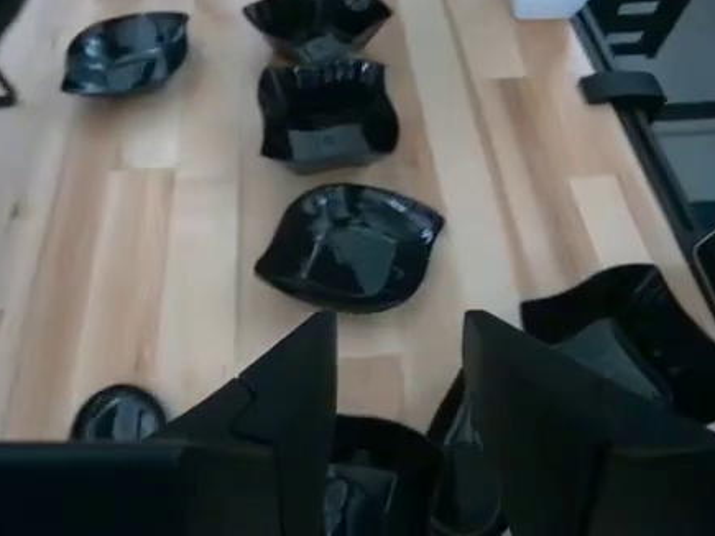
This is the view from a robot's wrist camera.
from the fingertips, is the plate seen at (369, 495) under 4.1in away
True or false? False
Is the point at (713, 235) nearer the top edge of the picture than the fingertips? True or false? True
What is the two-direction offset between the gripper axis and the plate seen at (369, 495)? Left 0.2in, down 5.5in
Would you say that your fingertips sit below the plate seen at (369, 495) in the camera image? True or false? False
